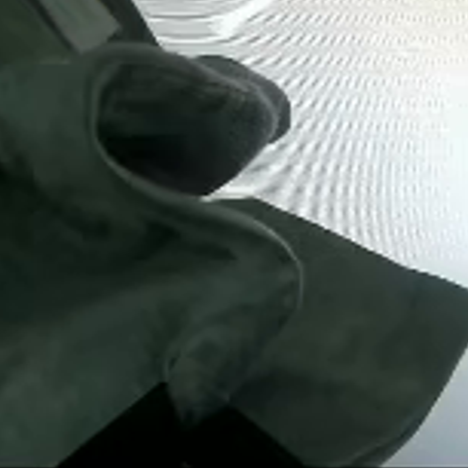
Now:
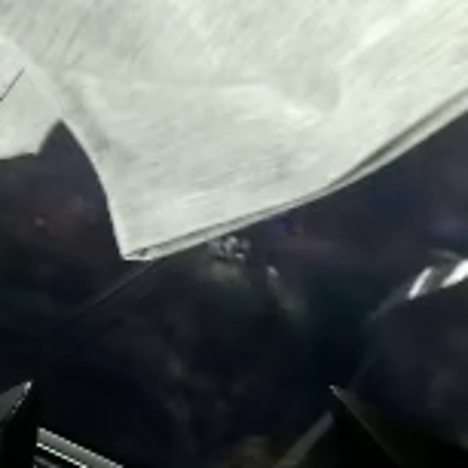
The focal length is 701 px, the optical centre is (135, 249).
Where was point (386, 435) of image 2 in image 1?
on the gripper
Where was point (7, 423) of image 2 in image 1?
on the gripper
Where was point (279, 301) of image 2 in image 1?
out of view
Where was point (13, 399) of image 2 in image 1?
on the gripper
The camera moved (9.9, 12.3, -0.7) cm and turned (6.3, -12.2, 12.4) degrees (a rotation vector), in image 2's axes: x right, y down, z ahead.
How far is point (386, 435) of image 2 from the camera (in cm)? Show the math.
Same point in image 1: it moves with the camera, so can't triangulate
Estimated depth ≈ 15.6 cm
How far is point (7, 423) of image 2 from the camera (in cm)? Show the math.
Same point in image 1: it moves with the camera, so can't triangulate
Estimated depth ≈ 16.7 cm
